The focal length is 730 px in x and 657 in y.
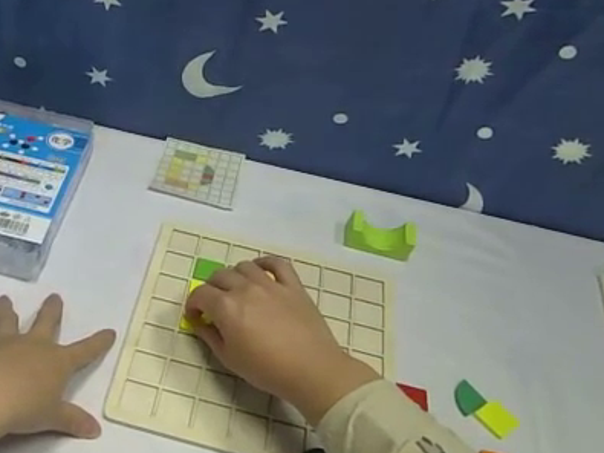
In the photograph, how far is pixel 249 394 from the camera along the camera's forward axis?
61.3cm

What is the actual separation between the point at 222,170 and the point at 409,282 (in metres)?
0.220

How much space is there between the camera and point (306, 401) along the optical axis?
0.517 metres

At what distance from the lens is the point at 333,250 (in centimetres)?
73.9

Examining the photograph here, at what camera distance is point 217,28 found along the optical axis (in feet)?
2.153

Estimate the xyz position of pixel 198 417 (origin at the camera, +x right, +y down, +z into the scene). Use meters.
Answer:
(-0.080, 0.162, 0.582)

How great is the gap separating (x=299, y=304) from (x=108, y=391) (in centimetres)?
16.7

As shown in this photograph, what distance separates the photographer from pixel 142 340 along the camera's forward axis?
0.609 meters

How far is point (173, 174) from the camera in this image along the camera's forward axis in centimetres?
75.7

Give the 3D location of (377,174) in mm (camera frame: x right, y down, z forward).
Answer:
(77, -62, 814)

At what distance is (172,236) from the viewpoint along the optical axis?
0.694 metres

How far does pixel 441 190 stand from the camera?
0.829m

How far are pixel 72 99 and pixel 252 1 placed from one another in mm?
237

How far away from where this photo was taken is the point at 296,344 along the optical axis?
52.3 centimetres

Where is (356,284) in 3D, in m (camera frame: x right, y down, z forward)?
(0.047, 0.059, 0.718)
